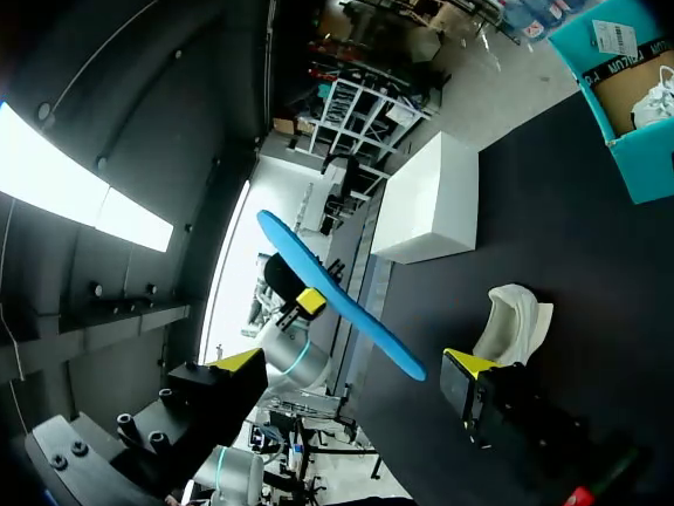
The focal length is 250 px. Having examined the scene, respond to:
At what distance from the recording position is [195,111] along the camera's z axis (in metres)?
2.913

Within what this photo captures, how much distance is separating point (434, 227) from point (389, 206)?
13.26 inches

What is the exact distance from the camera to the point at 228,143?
15.484 feet

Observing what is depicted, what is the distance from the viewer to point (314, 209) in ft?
15.657

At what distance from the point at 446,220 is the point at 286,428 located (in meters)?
2.464

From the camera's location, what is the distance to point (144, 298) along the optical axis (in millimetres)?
2919

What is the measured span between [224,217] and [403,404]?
15.969 feet

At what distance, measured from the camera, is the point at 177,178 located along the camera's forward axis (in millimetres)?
3258

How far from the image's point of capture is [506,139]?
485mm

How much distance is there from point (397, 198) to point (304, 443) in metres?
1.960

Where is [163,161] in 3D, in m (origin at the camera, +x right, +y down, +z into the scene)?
(-2.490, -1.322, 2.682)

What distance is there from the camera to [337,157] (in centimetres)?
382.5

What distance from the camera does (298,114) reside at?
3605 millimetres

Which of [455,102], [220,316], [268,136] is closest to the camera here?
[455,102]

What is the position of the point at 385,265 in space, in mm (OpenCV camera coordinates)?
(214, 54, 1073)

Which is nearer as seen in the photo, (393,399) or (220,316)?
(393,399)

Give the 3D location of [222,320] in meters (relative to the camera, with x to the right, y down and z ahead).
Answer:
(-2.324, 1.325, 4.464)

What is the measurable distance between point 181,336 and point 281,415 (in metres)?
3.425

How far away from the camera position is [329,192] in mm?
4389

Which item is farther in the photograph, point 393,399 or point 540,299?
point 393,399

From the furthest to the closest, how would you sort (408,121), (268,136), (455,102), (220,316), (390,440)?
(268,136)
(220,316)
(408,121)
(455,102)
(390,440)

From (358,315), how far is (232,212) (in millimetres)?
4998

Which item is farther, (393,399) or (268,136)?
(268,136)
